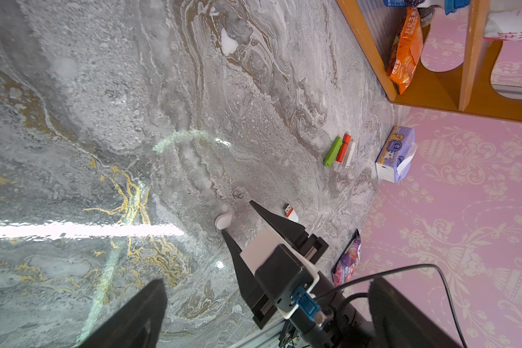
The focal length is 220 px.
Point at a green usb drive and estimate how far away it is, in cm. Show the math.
Location: (332, 154)
Edge pixels: (326, 166), (340, 137)
Size in the image = sqrt((340 - 326)**2 + (166 - 137)**2) = 32 px
Real size ~ 6.0 cm
Distance from the camera = focal length * real size / size in the image = 220 * 6.0 / 32 = 41.2 cm
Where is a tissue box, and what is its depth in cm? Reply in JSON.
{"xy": [395, 157], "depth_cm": 62.0}
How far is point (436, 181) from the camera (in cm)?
72.4
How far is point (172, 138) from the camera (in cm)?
19.8
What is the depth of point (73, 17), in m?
0.133
